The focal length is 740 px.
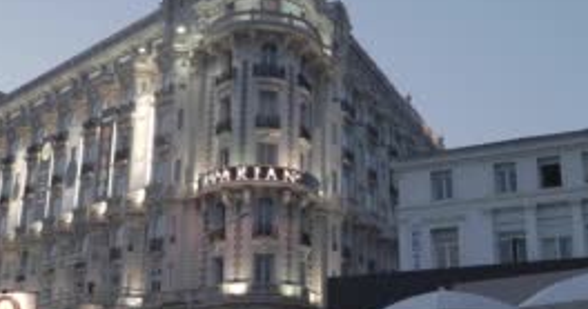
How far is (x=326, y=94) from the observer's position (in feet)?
158

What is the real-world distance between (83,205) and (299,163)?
16.8 metres

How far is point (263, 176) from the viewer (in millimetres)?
41249

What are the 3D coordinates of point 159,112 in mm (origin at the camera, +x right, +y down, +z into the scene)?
(-8532, -2660, 48073)

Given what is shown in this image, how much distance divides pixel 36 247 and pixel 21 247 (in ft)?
6.36

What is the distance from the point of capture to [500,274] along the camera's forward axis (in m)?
26.1

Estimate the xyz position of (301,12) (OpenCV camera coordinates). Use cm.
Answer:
(55, -887, 4685)

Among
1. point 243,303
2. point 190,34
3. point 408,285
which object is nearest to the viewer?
point 408,285

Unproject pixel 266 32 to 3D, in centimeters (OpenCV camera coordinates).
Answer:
(-157, -715, 4406)

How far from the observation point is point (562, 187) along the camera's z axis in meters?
29.9

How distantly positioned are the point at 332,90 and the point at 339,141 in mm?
3401

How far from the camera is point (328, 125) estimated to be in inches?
1875

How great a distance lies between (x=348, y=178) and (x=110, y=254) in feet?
53.2

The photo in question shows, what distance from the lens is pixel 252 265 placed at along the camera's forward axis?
40.6 meters

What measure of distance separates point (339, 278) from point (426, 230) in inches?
215

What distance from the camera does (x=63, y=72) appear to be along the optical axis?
5898cm

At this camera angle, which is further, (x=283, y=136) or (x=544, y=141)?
(x=283, y=136)

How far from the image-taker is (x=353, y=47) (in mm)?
54543

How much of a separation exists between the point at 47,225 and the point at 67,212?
1.97 m

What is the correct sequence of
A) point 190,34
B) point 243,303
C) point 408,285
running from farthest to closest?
point 190,34
point 243,303
point 408,285

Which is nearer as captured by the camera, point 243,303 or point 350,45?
point 243,303

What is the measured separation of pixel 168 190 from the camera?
45087mm

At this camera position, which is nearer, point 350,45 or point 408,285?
point 408,285
